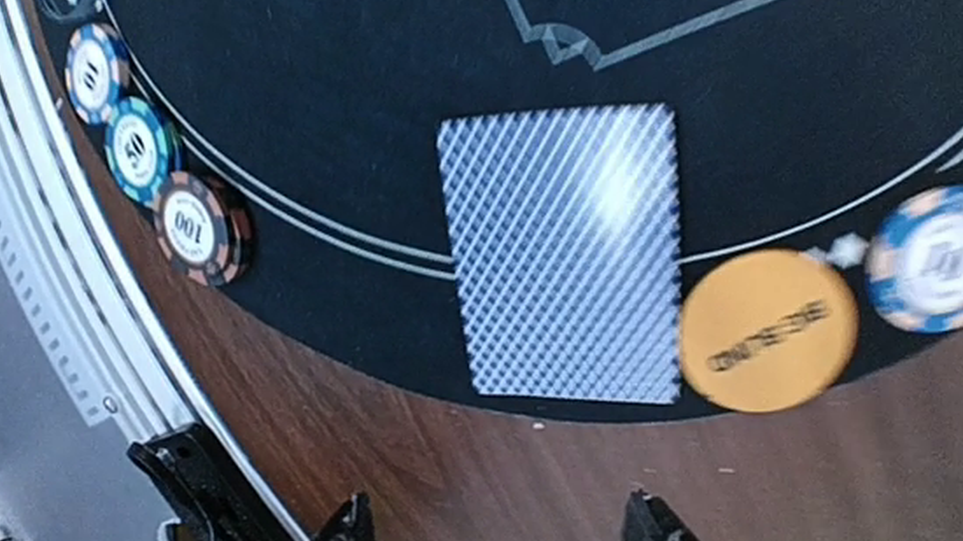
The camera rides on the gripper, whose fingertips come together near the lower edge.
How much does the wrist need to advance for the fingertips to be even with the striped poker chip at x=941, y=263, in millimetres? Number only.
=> 47
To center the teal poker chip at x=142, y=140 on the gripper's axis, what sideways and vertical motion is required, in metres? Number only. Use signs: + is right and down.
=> (-0.132, -0.033)
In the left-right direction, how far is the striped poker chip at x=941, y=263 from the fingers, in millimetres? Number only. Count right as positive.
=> +116
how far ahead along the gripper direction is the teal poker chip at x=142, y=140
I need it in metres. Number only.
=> 0.125
